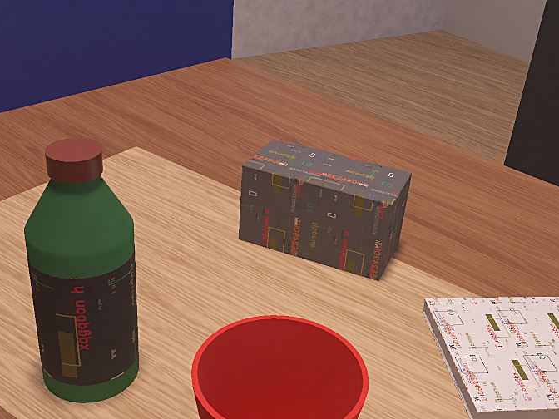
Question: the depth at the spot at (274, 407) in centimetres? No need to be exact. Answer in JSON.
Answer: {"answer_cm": 41}

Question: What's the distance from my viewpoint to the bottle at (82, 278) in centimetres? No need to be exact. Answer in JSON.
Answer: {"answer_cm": 39}

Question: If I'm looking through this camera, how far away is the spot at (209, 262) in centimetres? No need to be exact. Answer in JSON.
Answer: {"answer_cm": 58}

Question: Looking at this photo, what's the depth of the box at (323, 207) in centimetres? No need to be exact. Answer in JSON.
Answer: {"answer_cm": 56}

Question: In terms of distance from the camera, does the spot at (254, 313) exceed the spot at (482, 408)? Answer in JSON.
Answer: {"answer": true}

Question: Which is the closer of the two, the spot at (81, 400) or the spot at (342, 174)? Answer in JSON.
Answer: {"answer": "spot at (81, 400)"}

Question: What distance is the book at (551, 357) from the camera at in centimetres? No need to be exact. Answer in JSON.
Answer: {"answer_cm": 49}

